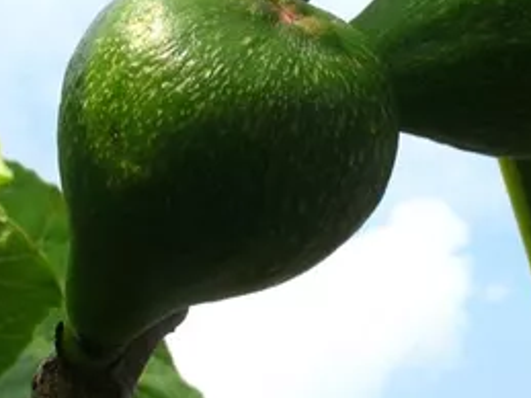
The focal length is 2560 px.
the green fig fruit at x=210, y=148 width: 4.7 centimeters
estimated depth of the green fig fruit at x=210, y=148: 29.1 centimeters
